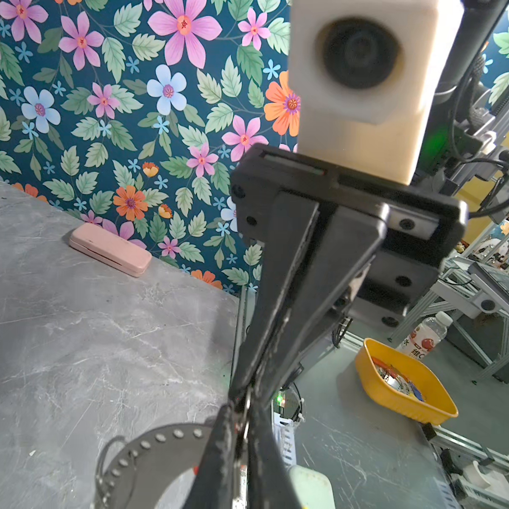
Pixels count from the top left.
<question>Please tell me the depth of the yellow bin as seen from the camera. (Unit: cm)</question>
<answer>66.0</answer>
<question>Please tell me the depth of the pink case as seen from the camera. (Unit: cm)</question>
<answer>60.6</answer>
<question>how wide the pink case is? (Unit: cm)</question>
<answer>6.8</answer>
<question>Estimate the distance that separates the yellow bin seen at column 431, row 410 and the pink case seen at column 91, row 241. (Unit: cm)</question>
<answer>84.4</answer>
